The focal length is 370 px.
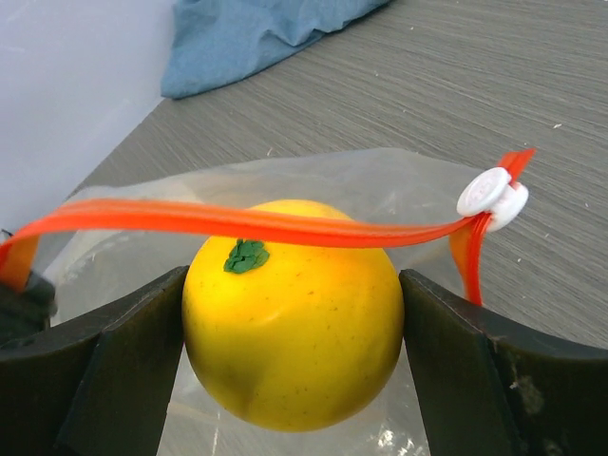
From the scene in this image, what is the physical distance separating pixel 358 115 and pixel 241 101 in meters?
0.168

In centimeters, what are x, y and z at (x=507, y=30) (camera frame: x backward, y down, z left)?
(-36.5, -19.9, -20.7)

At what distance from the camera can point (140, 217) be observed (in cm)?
9.4

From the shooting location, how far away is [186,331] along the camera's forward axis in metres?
0.117

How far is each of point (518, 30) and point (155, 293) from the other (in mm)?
416

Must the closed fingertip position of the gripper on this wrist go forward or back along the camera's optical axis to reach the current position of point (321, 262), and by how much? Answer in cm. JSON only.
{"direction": "back", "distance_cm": 4.1}

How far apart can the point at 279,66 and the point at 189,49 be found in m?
0.156

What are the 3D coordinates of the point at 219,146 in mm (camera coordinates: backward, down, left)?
(-456, -104, 96)

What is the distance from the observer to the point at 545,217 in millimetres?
276

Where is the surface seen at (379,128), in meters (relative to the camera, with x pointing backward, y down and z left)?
(-0.373, -0.104, -0.081)

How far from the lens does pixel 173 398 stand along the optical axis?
33.0cm

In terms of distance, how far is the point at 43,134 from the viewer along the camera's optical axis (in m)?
0.529

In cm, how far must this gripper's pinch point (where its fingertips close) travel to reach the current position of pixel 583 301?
21.5

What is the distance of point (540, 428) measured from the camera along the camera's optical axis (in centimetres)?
6.5

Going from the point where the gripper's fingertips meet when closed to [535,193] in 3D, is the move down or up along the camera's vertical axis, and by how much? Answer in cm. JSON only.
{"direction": "up", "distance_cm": 4.8}

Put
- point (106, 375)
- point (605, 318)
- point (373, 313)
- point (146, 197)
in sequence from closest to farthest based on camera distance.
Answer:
point (106, 375), point (373, 313), point (605, 318), point (146, 197)

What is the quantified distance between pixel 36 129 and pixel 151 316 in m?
0.551

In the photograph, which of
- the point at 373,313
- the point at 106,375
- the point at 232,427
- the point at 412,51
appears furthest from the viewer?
the point at 412,51

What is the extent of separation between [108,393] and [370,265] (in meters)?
0.077

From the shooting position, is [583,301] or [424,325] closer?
[424,325]

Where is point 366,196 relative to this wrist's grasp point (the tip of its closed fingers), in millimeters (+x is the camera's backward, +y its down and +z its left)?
(-193, -51, -64)

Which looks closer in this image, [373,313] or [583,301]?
[373,313]

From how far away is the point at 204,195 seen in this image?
1.389ft

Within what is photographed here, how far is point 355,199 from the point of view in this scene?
0.346 meters

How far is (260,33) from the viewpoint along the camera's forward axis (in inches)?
18.50

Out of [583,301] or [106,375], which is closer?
[106,375]

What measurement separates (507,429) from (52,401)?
0.280 ft
